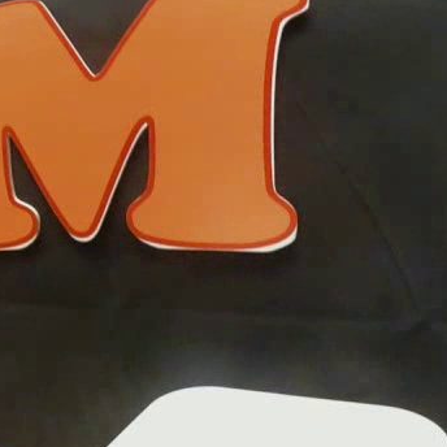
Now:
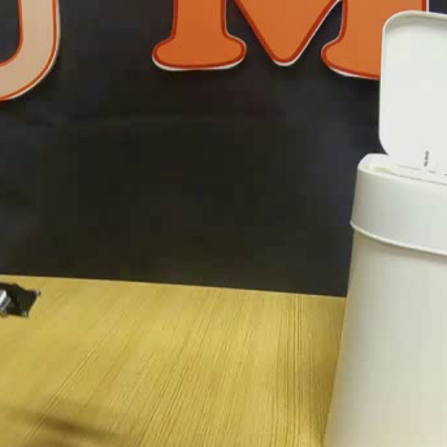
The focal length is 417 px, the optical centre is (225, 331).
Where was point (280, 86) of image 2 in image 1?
[90, 267]
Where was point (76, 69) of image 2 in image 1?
out of view
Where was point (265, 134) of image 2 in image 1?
[79, 323]
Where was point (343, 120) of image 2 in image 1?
[166, 302]
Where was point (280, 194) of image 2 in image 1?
[109, 388]
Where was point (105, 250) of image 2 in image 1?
out of view
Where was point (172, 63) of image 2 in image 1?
out of view
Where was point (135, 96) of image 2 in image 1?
out of view
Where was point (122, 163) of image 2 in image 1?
out of view
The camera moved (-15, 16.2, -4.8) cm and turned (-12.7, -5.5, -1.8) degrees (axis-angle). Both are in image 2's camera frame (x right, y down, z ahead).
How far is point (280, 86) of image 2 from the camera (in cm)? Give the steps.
Match in image 1: (90, 267)
Lens distortion: too large to triangulate
Estimated depth ≈ 39.0 cm
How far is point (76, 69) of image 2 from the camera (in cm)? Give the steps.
Match in image 1: out of view, so can't triangulate
Estimated depth ≈ 39.3 cm
